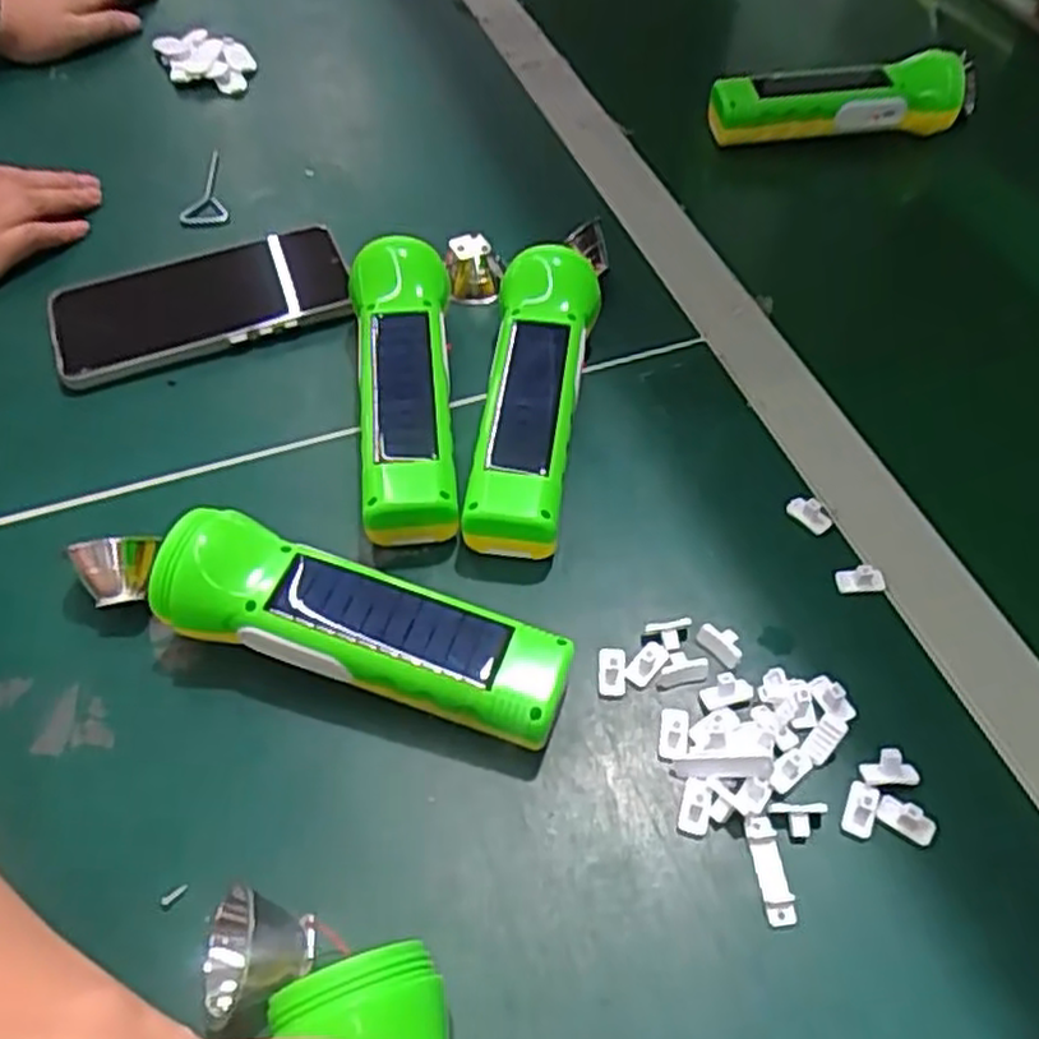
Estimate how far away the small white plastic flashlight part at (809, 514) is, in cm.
40.6
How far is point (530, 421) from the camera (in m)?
0.400
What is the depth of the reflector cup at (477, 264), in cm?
49.8
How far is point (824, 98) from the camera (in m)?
0.589
